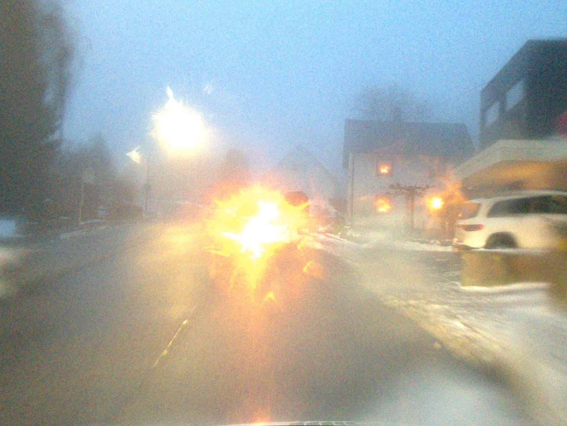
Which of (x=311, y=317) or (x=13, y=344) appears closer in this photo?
(x=13, y=344)

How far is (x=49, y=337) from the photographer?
698cm

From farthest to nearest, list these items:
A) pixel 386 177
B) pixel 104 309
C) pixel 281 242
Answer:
pixel 386 177 > pixel 281 242 > pixel 104 309

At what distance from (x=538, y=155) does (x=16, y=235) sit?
63.6 ft

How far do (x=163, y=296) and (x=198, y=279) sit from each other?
2.41 metres

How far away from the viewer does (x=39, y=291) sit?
1101 cm

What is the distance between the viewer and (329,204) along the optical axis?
6753cm

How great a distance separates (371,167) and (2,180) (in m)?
24.5

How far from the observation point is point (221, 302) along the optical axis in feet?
31.6

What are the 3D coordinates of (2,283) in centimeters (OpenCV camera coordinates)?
(-544, 131, 1129)

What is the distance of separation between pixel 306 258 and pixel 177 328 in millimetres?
10793

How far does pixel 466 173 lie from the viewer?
18.2m

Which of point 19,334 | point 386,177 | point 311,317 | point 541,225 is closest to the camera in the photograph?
point 19,334

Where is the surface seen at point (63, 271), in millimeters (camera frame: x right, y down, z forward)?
(-5316, 1335, 14078)

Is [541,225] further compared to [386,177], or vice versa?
[386,177]

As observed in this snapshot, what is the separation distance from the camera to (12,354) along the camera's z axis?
6186mm

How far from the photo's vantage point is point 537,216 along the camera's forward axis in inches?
472

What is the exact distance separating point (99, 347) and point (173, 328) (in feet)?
3.75

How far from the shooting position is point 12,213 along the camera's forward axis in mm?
28294

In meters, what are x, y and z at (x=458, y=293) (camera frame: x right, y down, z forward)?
(3.45, 1.50, 11.19)

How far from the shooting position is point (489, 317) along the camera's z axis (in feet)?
25.8

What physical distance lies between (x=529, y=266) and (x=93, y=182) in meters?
26.8

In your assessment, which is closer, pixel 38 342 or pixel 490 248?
pixel 38 342
